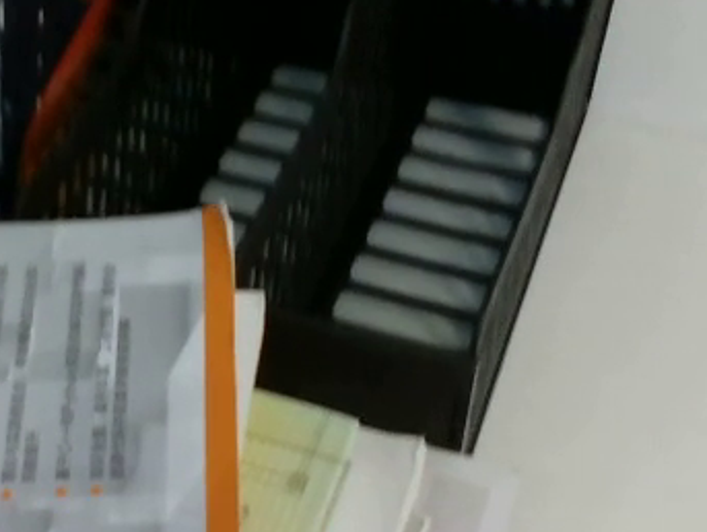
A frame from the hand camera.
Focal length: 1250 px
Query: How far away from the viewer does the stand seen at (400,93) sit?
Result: 598 mm
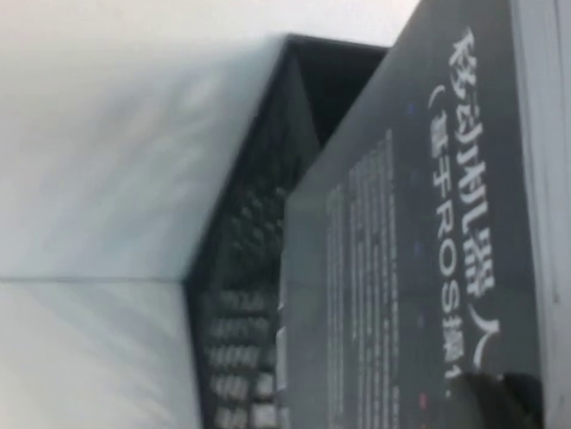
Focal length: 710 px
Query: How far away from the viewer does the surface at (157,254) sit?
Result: 581 mm
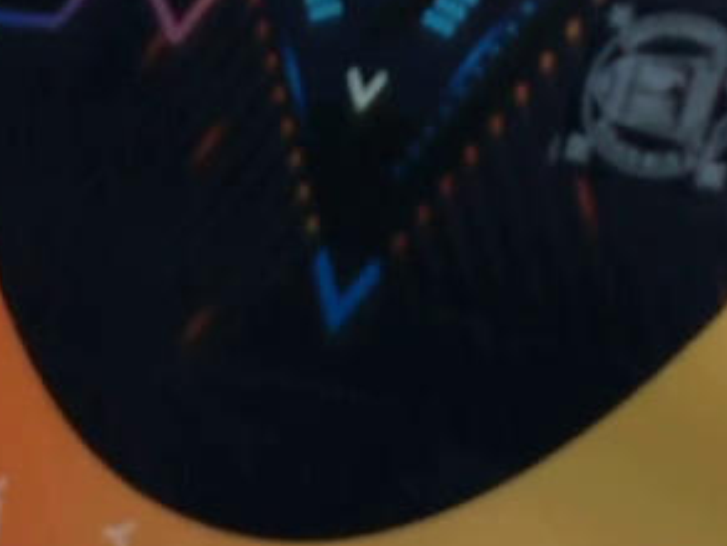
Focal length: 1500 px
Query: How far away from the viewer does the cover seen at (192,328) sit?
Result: 139 mm
